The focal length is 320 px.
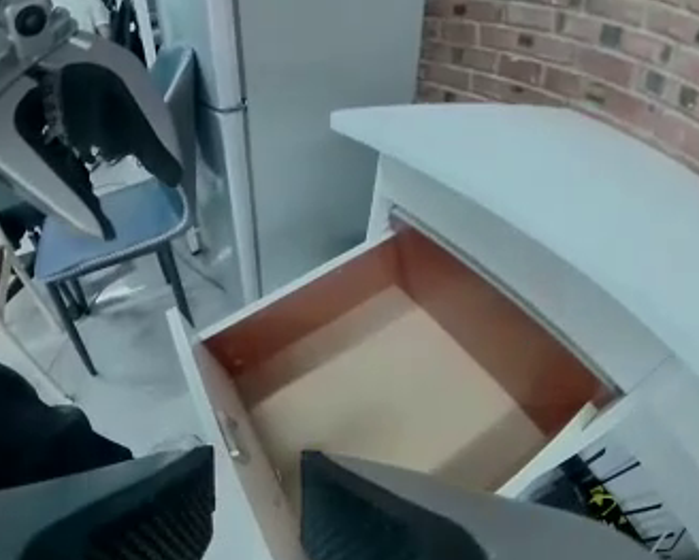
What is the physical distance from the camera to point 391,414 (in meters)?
0.367

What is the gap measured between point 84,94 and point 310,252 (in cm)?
79.6

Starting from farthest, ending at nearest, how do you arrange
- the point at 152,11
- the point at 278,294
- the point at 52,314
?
the point at 52,314 → the point at 152,11 → the point at 278,294

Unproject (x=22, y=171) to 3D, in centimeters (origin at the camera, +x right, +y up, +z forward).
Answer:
(-14.9, 5.6, 9.9)

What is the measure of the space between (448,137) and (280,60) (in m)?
0.450

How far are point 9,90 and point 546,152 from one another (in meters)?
0.433

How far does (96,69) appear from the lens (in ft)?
0.415

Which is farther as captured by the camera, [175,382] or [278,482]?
[175,382]

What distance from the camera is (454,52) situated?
0.746 metres

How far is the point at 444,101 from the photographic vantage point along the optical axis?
838 mm

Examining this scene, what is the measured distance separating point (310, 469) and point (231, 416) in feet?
0.704

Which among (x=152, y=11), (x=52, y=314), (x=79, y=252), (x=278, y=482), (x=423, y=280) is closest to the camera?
(x=278, y=482)

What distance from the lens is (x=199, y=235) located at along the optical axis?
3.836ft

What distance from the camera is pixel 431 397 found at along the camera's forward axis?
1.244ft

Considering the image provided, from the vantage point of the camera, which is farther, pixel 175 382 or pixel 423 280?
pixel 175 382

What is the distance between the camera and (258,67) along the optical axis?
543 millimetres

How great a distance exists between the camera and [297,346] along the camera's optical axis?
1.410ft

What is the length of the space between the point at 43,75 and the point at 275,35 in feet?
1.786

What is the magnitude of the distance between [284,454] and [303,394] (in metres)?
0.077

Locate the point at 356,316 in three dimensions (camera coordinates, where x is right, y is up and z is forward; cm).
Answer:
(1.1, -5.0, 45.9)

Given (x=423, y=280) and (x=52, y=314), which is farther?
(x=52, y=314)

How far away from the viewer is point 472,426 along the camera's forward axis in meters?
0.351

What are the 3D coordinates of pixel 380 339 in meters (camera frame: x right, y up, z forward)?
(0.042, -0.078, 0.434)
